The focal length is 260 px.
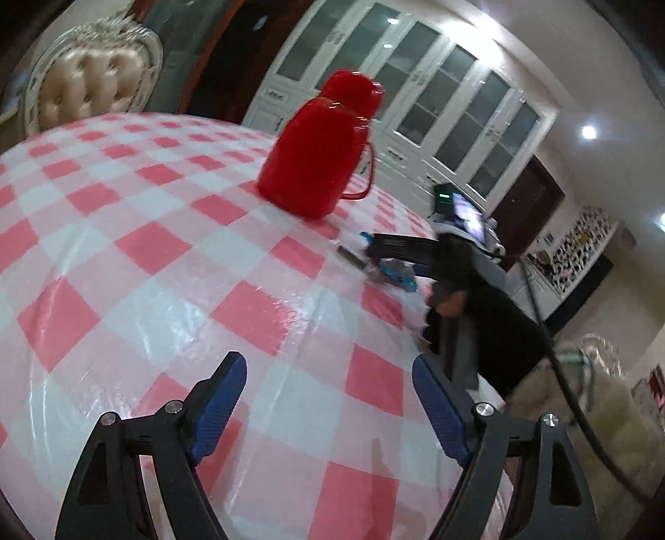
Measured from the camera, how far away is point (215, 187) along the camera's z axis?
0.307 metres

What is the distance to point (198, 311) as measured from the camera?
165 millimetres

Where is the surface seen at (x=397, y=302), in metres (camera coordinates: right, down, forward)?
(0.089, 0.021, 0.321)

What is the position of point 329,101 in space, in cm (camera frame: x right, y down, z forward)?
(0.2, -26.9, 30.3)

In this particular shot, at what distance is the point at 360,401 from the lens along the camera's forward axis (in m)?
0.179

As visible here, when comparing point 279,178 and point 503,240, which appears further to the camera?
point 503,240

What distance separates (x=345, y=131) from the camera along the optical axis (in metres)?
0.308

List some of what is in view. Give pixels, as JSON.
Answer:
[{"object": "tufted chair", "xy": [92, 83]}]

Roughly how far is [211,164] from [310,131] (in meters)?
0.172

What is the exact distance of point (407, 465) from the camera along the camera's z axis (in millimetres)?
149

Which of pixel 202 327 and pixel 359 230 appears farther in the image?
pixel 359 230

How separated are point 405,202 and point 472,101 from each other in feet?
3.814

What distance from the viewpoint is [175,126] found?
42.3 centimetres

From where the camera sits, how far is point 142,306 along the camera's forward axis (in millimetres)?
140

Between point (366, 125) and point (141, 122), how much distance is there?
1.610ft

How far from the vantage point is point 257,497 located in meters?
0.095

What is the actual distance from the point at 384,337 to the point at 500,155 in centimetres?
234.6

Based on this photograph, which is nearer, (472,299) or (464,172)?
(472,299)
